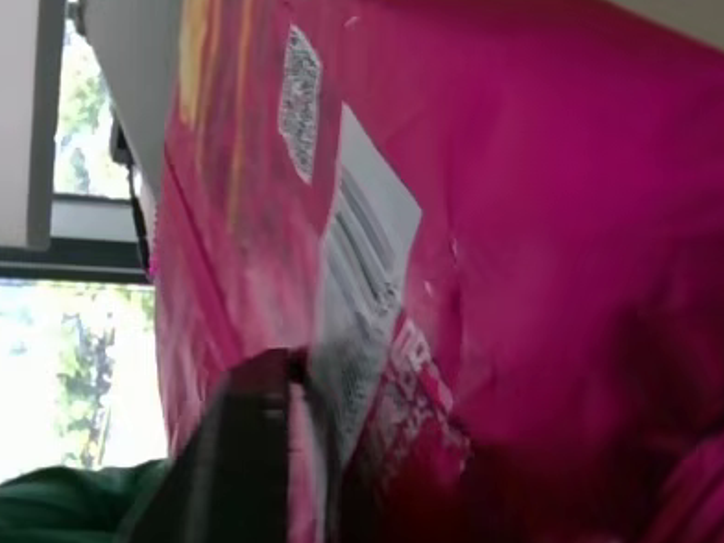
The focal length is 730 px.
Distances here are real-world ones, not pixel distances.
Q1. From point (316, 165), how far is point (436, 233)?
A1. About 3.3 cm.

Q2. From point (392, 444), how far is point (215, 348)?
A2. About 6.8 cm.

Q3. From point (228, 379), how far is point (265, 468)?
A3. About 1.7 cm.

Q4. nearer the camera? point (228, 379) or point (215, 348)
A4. Point (228, 379).

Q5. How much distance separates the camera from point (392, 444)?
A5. About 7.6 cm.

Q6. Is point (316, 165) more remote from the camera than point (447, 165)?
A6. Yes.

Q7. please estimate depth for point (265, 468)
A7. About 6.5 cm.

